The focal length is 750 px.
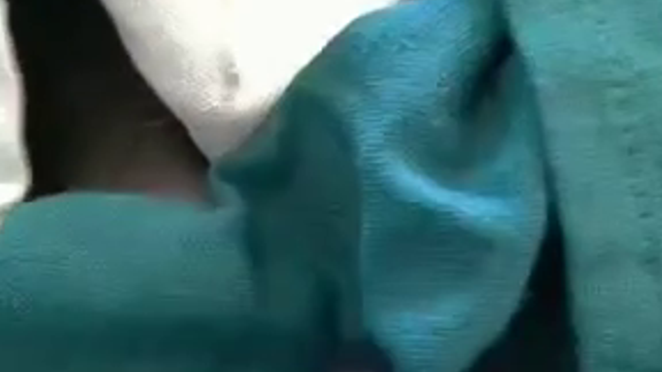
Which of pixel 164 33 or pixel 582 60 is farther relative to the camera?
pixel 164 33

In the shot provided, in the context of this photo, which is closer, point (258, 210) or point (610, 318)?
point (610, 318)

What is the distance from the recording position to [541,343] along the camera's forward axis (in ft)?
0.296

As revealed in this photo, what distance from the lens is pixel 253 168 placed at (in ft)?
0.342

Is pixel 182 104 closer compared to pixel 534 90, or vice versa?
pixel 534 90

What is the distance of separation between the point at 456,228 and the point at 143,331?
4.6cm

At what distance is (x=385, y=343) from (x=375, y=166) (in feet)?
0.066

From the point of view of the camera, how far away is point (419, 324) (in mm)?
83

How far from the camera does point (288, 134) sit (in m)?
0.100

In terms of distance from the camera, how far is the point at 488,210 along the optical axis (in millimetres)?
84

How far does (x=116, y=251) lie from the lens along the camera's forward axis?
102 millimetres

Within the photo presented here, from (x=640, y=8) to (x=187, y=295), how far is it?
66 millimetres

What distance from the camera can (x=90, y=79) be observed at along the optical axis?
0.388ft

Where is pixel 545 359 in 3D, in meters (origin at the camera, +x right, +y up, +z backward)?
(0.026, -0.021, -0.090)

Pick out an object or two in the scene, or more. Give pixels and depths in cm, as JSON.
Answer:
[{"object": "dark teal towel", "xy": [447, 331], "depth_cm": 8.2}]

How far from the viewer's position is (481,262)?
8.3 centimetres

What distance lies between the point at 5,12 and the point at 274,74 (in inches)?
1.70

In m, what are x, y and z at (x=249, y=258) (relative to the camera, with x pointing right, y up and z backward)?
(-0.011, -0.010, -0.103)
